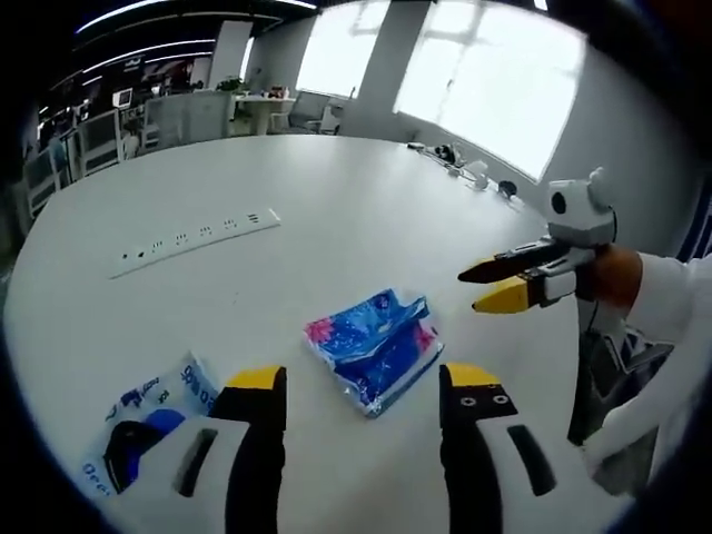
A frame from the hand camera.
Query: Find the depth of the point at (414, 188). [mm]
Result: 671
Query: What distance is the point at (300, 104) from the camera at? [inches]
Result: 92.7
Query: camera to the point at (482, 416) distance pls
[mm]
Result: 64
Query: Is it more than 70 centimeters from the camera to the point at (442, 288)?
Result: nope
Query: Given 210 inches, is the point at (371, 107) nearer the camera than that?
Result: yep
